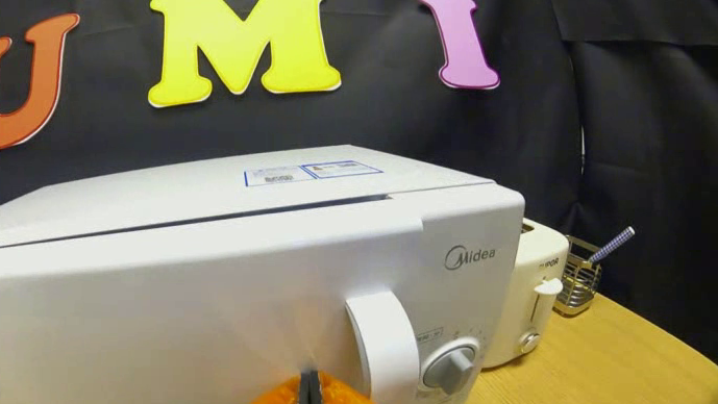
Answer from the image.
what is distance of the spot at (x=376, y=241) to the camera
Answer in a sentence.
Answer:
The spot at (x=376, y=241) has a depth from the camera of 124 mm.
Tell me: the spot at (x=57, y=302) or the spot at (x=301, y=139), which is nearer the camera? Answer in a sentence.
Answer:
Out of the spot at (x=57, y=302) and the spot at (x=301, y=139), closest to the camera is the spot at (x=57, y=302).
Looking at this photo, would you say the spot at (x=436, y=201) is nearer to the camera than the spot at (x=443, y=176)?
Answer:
yes
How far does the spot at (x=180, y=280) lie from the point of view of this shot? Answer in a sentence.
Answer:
Looking through the camera, the spot at (x=180, y=280) is about 98 mm away.
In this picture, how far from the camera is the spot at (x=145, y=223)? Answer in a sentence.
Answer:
The spot at (x=145, y=223) sits 113 mm from the camera.
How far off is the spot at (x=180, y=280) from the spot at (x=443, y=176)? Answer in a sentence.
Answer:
Between the spot at (x=443, y=176) and the spot at (x=180, y=280), the distance is 148 mm.
